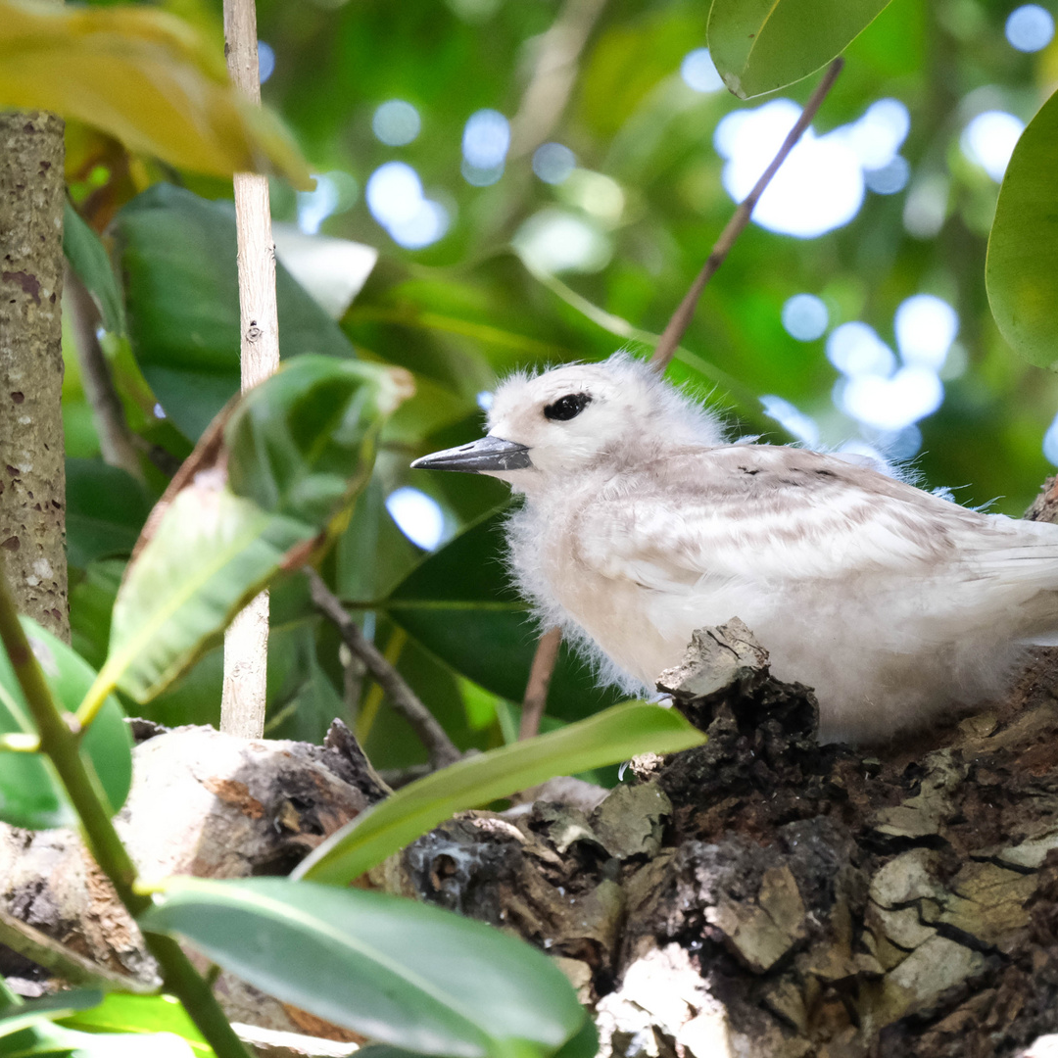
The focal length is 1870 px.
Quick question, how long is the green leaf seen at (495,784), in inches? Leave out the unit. 4.3
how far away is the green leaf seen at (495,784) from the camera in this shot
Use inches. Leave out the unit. 19.5
